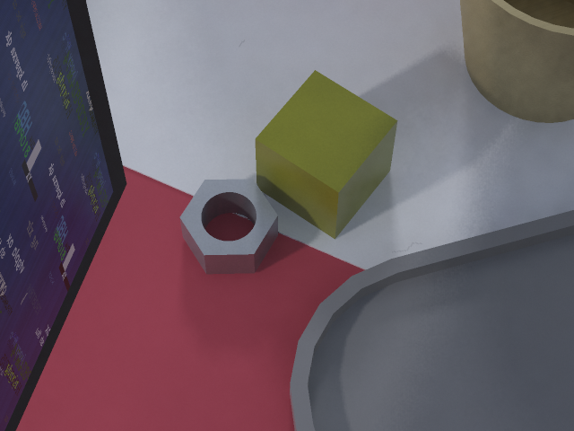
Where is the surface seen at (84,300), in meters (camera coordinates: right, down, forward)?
(-0.077, 0.032, 0.488)

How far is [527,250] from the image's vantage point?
49.3 centimetres

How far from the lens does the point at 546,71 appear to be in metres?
0.478

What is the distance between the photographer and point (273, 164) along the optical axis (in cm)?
48.2

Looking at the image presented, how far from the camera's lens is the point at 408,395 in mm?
466

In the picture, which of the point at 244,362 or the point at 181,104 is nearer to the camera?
the point at 244,362

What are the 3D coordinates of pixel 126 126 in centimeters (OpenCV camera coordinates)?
(-6.6, -3.6, 52.2)

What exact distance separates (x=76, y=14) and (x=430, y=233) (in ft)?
0.734

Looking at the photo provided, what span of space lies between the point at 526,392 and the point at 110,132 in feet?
0.629

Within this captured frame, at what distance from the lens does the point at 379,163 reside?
1.616 ft

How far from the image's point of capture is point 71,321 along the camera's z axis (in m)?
0.484

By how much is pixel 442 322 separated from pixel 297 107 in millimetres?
97

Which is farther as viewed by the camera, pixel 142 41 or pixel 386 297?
pixel 142 41

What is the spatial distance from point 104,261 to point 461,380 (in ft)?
0.470

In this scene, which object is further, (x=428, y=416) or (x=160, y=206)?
(x=160, y=206)

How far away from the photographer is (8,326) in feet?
1.075

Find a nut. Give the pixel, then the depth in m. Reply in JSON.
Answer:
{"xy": [224, 202], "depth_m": 0.496}

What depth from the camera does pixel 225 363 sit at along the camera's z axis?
47.6 cm
